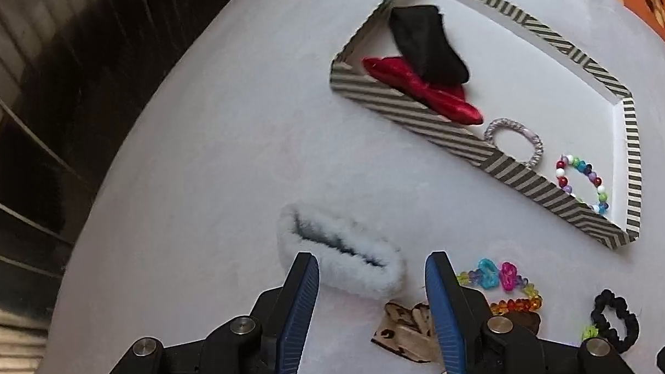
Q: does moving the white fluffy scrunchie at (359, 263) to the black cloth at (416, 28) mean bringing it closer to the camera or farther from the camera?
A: farther
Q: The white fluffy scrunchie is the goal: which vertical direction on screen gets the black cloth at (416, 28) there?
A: down
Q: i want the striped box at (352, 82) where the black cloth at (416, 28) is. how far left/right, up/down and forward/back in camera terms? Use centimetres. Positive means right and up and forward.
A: [5.7, 6.3, 2.8]
